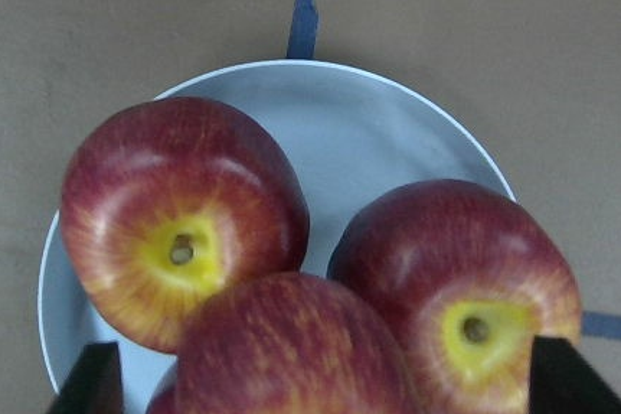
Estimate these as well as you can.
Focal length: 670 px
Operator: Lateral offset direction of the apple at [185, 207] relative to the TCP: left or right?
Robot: I'm going with left.
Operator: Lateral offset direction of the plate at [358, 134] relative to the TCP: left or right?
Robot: I'm going with right.
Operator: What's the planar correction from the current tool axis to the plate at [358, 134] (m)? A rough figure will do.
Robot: Go 0.02 meters right and 0.04 meters up.
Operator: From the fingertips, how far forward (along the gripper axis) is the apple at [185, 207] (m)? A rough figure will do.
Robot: The apple at [185, 207] is 0.03 meters ahead.
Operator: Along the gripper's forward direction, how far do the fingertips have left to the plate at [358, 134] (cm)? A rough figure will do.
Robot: 9 centimeters.
